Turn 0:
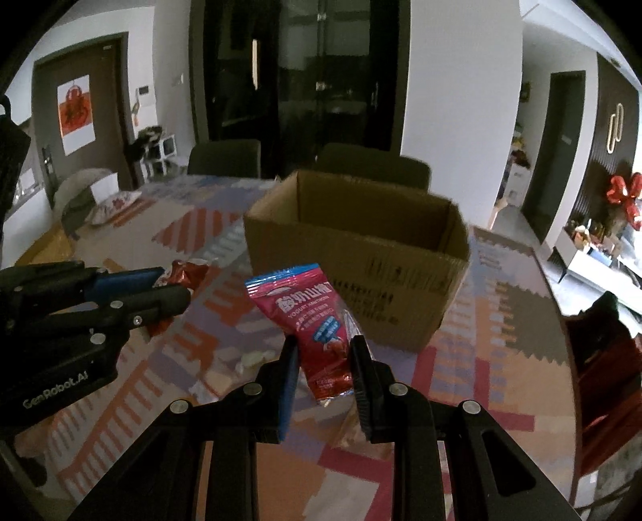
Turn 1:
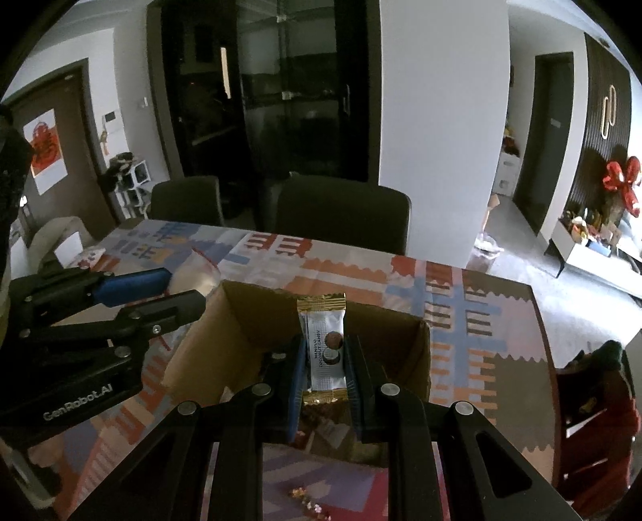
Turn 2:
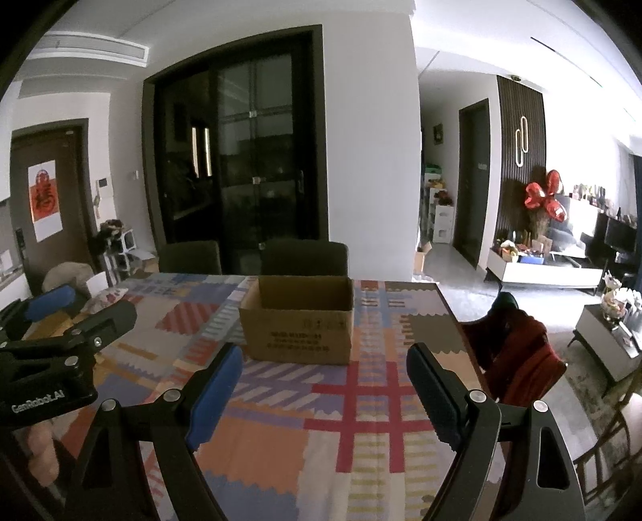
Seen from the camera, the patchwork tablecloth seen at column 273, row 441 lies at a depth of 14.0 inches.
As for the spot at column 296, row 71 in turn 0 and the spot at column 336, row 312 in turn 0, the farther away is the spot at column 296, row 71 in turn 0.
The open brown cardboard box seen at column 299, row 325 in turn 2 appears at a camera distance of 18.8 inches.
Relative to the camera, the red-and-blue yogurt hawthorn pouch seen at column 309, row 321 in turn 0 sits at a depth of 4.3 inches.
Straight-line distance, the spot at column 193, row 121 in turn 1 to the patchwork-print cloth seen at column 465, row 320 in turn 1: 78.4 inches.
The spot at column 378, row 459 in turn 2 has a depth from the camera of 12.5 inches.
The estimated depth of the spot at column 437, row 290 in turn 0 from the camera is 8.5 inches.
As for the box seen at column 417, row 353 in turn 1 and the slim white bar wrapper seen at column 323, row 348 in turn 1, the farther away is the box.
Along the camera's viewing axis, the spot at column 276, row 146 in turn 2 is 59.7 inches out.
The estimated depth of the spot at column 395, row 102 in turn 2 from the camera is 47.7 inches.
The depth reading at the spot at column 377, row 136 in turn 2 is 52.3 inches.
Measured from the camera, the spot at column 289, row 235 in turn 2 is 70.7 inches away.
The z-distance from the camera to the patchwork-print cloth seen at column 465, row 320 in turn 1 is 15.6 inches.
